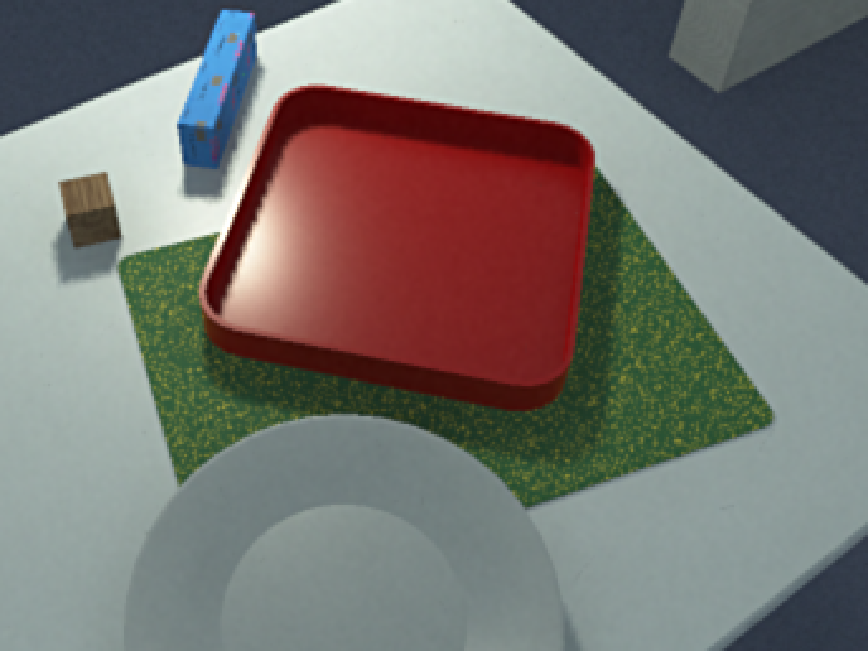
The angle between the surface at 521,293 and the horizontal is 0°.
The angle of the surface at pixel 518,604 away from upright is 67°.
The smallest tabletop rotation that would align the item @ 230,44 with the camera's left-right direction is 84°.
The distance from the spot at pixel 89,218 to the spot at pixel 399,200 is 22.8 centimeters.
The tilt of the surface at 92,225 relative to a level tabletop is 89°.
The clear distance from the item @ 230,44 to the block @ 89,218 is 6.3 centimeters.
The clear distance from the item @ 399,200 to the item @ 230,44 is 3.2 centimeters.
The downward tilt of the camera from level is 53°.
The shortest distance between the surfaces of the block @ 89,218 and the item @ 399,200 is 7.9 centimeters.
